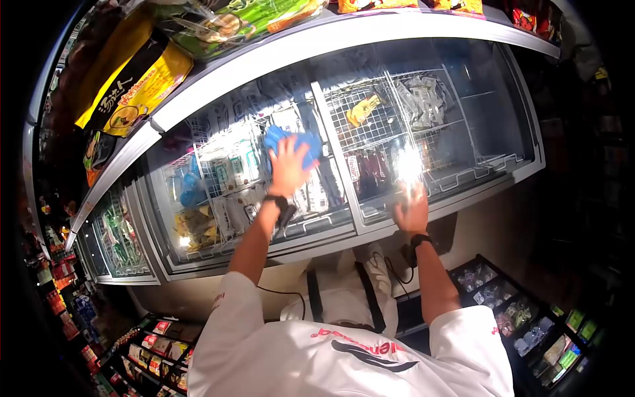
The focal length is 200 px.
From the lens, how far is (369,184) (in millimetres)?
818

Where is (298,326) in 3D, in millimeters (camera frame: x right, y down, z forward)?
(-46, 224, 294)

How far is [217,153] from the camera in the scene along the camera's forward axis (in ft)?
2.466

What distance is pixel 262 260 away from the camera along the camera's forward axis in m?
0.390

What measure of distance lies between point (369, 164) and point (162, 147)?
3.371ft

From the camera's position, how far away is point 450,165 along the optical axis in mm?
871

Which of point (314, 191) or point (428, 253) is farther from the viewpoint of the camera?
point (314, 191)

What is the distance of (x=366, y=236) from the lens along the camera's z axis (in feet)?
1.912

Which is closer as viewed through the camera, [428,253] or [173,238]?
[428,253]

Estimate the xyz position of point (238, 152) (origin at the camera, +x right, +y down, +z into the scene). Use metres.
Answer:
(-0.377, -0.184, 0.810)

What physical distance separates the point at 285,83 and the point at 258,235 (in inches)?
23.52

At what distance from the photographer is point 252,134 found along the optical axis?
2.483 feet

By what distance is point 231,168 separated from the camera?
0.855 m

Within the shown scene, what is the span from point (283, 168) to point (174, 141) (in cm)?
79.6

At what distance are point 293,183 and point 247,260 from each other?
23.6cm

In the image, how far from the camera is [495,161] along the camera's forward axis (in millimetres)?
622

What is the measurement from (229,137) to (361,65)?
0.646m

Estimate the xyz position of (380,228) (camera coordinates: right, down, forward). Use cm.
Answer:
(16.1, 9.8, 57.3)

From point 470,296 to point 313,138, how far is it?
1.463 metres

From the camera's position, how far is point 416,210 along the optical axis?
1.745 feet
